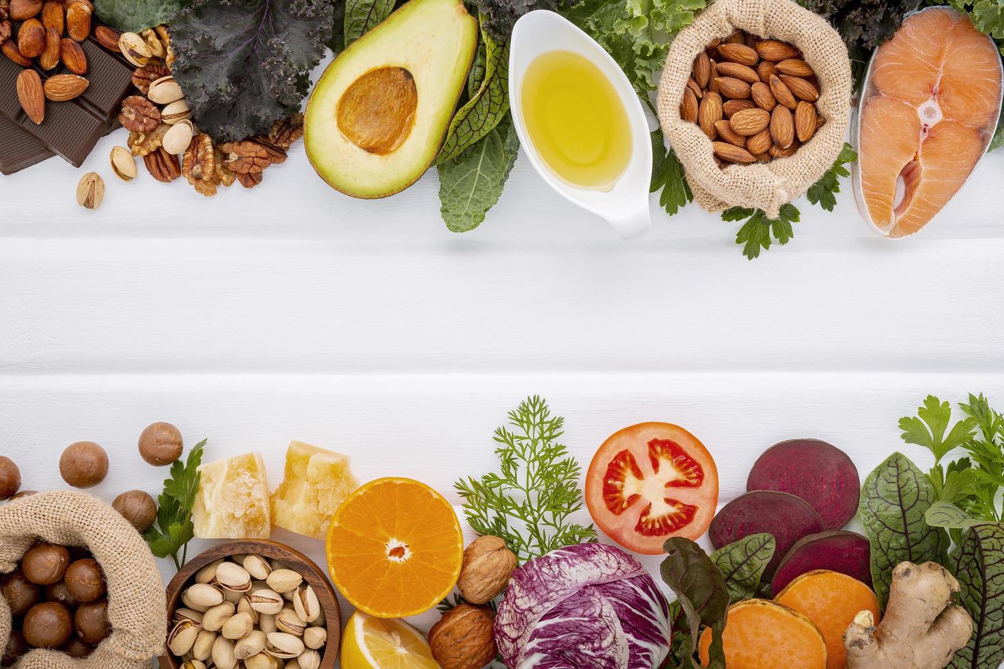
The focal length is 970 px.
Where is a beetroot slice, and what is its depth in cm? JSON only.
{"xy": [811, 478], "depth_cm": 51.1}
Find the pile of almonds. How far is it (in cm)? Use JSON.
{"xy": [752, 98], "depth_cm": 48.4}
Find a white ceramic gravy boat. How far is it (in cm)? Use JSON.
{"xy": [640, 164], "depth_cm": 48.2}
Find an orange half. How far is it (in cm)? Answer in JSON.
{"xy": [395, 547], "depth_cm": 47.5}
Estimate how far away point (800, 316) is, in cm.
52.0
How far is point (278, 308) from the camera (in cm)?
51.8
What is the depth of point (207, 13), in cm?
48.2
